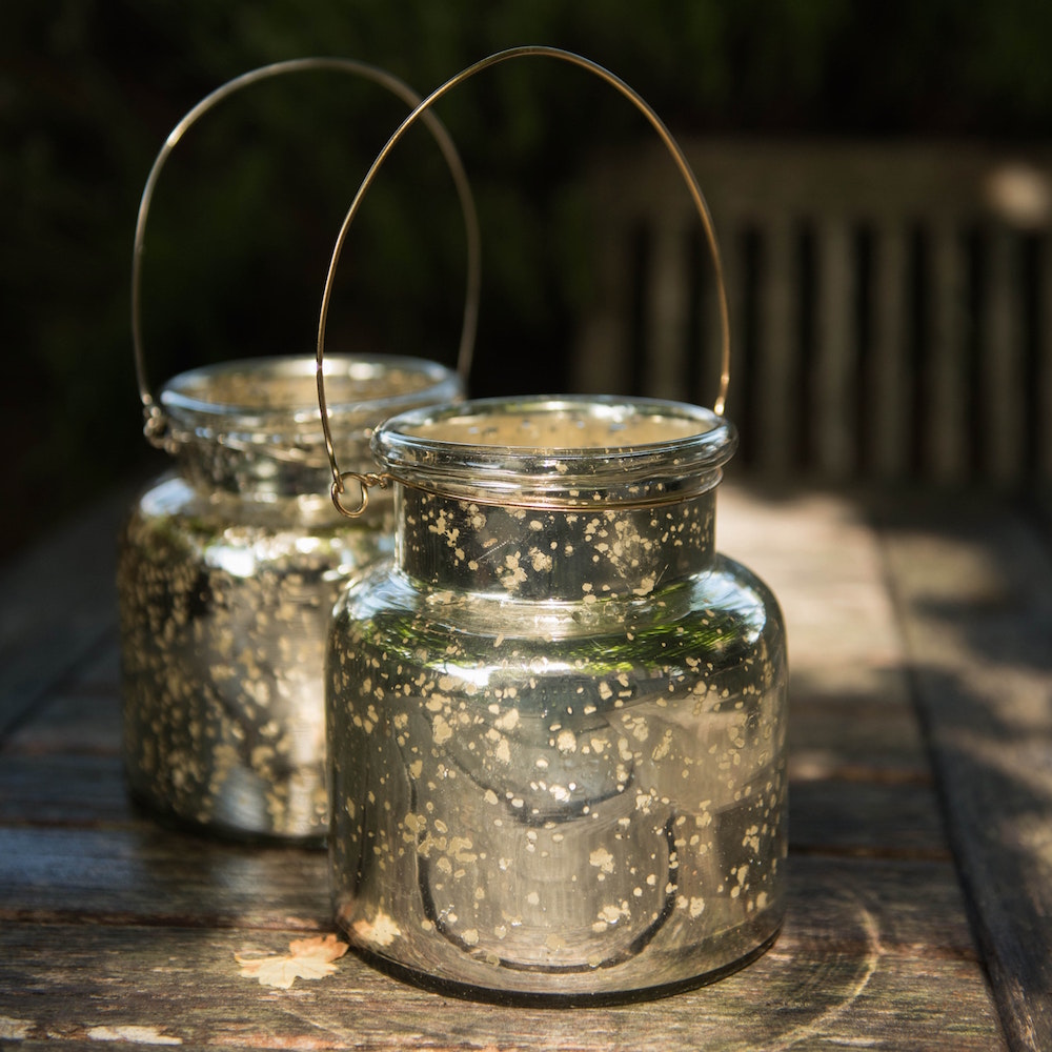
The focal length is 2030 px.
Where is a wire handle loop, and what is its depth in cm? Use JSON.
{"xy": [422, 112], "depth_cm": 54.7}
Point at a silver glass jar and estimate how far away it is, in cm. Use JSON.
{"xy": [255, 547], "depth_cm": 58.4}
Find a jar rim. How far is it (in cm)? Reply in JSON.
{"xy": [551, 464], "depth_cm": 49.2}
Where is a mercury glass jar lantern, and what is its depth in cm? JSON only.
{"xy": [553, 703], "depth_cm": 49.0}
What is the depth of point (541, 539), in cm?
50.3
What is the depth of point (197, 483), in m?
0.61
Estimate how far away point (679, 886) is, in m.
0.50
